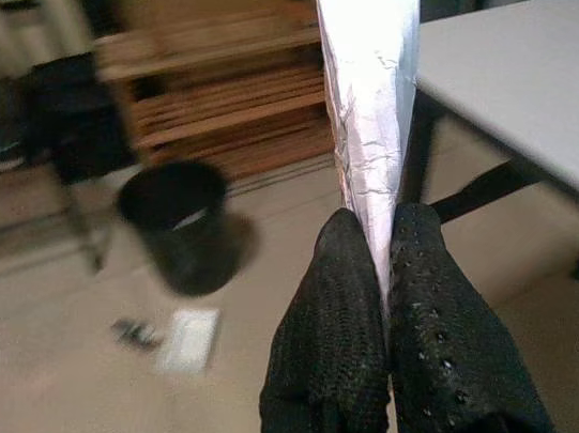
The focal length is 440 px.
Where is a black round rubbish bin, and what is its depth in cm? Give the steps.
Pixel: (191, 237)
Endpoints: (149, 250), (222, 202)
Size in pixels = sqrt((222 - 149)^2 + (250 - 202)^2) = 87 px
Physical size ≈ 18.1 cm
Depth = focal length * physical size / size in pixels = 440 * 18.1 / 87 = 91.5 cm
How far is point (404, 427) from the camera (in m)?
0.063
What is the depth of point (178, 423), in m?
0.835
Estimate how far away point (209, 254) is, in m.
0.975
